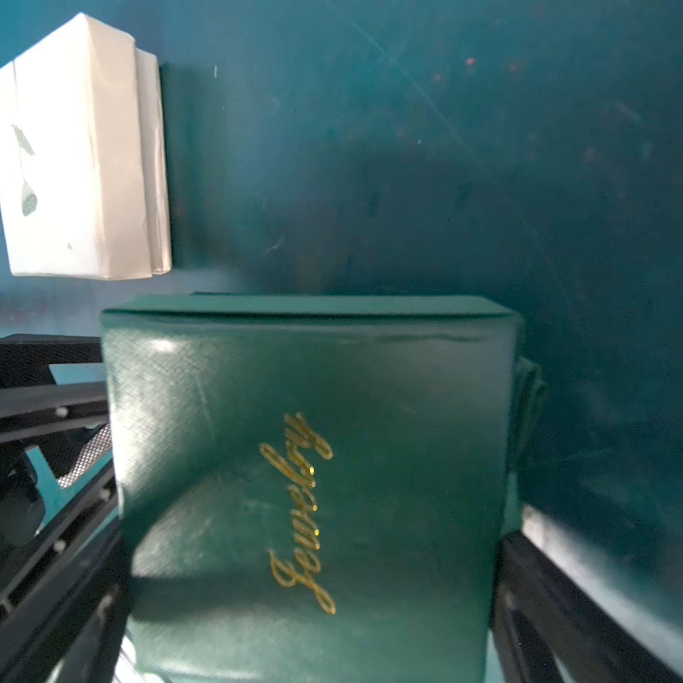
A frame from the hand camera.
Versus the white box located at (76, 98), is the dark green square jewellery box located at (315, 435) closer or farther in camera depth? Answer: Closer
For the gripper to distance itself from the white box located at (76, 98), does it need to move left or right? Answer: Right
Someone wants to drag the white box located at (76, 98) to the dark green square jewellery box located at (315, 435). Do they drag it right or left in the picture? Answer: Right
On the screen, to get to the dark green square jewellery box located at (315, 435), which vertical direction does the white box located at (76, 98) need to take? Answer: Down
